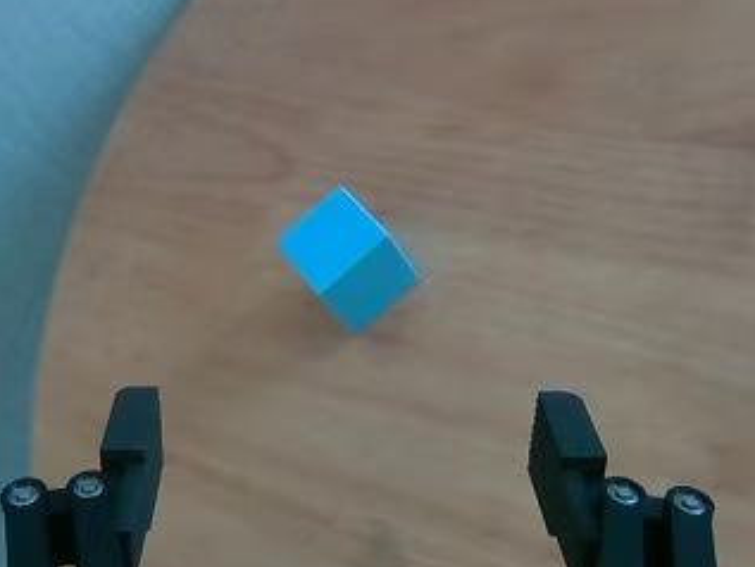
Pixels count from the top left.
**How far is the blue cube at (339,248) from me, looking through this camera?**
~30.2 centimeters

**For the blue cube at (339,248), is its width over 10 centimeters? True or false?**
False

